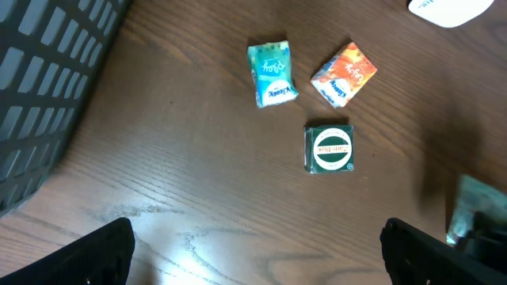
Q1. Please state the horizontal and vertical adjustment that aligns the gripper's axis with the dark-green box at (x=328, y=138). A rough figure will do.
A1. Move the gripper 96 mm to the right and 73 mm down.

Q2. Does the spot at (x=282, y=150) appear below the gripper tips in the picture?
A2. No.

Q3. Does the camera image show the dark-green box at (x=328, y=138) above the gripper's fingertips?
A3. Yes.

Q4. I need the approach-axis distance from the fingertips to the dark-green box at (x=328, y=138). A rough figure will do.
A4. About 238 mm along the axis.

